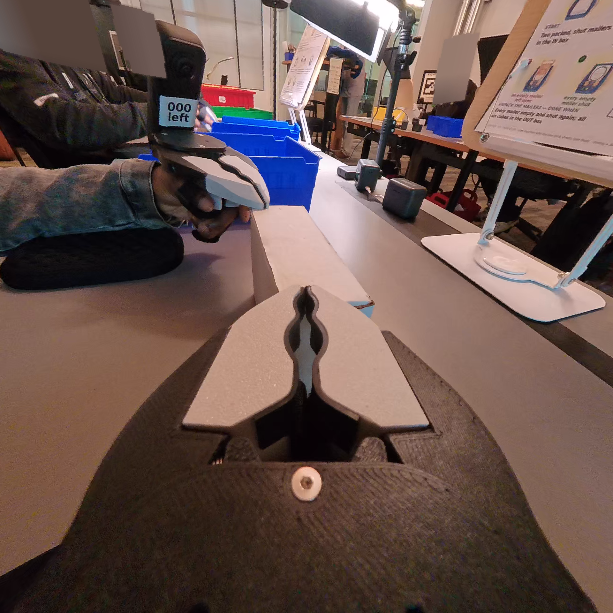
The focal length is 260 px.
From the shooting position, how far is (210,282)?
1.052 ft

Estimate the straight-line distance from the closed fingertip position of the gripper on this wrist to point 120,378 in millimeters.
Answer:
180

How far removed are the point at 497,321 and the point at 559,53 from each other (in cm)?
32.3

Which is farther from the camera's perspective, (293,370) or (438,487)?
(293,370)

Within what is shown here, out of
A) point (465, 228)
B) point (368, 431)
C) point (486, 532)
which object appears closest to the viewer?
point (486, 532)

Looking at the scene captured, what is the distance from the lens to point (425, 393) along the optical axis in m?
0.073

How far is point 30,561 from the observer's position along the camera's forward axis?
125mm

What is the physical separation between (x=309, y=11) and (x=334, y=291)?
87.0 cm

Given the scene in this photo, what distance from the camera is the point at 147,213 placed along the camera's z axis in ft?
1.133

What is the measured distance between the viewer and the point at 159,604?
0.120 ft

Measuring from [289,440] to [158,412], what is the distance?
141mm

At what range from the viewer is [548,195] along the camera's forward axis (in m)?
1.748

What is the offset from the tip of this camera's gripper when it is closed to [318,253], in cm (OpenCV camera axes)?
(0.9, -3.1, 4.5)

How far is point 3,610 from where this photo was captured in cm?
10.9

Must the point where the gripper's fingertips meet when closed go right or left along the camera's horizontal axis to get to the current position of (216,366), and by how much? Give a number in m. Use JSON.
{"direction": "left", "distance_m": 0.028}

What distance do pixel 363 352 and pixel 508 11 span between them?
6250mm

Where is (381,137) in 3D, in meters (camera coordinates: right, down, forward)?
(0.241, -0.546, 0.830)

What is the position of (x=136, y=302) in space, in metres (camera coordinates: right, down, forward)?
(-0.185, -0.005, 0.281)

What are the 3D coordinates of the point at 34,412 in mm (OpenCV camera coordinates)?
(-196, 77, 185)

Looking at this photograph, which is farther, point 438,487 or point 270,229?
point 270,229

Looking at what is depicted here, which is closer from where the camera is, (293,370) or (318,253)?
(293,370)

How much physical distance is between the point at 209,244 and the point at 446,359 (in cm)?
35.1

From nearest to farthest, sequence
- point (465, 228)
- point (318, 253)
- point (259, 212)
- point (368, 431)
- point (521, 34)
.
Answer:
point (368, 431)
point (318, 253)
point (259, 212)
point (521, 34)
point (465, 228)

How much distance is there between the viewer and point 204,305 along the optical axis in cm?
28.8

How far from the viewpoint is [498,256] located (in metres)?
0.422

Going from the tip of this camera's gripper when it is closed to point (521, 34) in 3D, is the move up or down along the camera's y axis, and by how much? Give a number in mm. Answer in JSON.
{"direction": "up", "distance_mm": 351}

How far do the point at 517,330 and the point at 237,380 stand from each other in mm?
348
